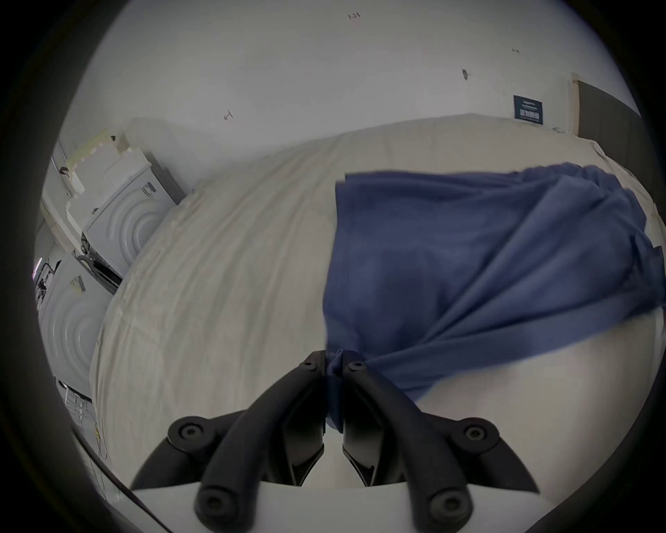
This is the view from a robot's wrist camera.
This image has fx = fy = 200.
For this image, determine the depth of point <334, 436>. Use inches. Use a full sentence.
The distance between the lens and point <334, 436> is 4 in.
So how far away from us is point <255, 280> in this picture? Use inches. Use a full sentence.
In camera coordinates, point <255, 280> has a depth of 8 in.
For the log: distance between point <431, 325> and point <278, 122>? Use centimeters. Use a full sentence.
Measured in 3D, the distance from point <431, 325> to point <278, 122> is 88 cm.
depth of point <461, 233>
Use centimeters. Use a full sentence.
The camera sees point <461, 233> at a depth of 16 cm.
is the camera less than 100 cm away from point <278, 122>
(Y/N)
Y
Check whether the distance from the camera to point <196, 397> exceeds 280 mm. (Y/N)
N
